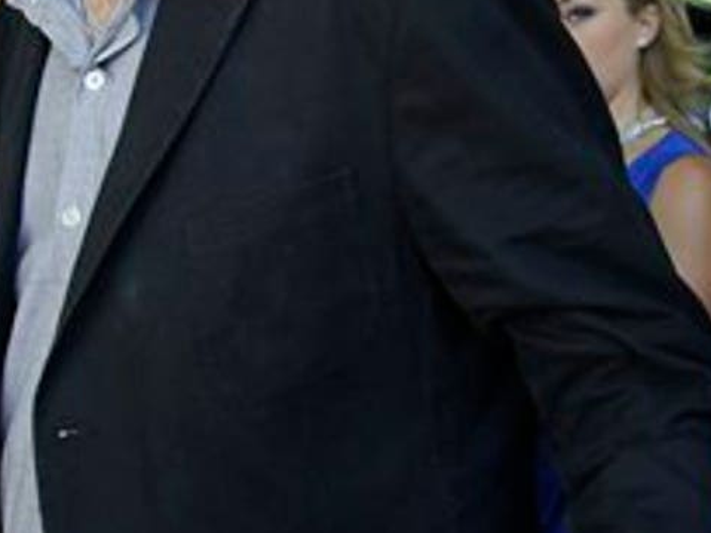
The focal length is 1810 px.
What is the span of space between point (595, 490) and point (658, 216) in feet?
6.41

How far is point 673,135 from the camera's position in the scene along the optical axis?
12.2 feet

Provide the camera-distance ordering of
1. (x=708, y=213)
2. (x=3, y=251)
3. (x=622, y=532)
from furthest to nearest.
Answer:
(x=708, y=213) > (x=3, y=251) > (x=622, y=532)

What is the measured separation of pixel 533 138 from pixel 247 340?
339 mm

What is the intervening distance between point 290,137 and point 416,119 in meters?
0.13

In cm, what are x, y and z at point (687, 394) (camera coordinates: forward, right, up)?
(169, 31, -12)

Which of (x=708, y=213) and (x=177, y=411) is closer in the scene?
(x=177, y=411)

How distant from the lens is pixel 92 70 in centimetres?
192

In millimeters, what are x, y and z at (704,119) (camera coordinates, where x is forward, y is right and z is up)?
(4467, 869, 366)

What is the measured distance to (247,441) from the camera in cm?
178

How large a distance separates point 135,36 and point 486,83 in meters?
0.41

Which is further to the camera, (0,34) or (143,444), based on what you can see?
(0,34)

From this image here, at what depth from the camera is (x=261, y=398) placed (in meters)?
1.76

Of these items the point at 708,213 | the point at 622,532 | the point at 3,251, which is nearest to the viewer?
the point at 622,532

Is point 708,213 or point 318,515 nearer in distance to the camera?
point 318,515

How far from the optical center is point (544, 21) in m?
1.74

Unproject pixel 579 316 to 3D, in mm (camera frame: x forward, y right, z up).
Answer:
(1670, 207, -47)

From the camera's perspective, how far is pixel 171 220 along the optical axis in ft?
5.81

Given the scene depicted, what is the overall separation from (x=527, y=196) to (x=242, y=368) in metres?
0.32

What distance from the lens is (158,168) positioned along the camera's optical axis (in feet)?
5.80

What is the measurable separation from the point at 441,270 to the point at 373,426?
170 millimetres

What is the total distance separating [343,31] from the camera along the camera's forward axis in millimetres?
1732

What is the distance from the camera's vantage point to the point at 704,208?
3.51m
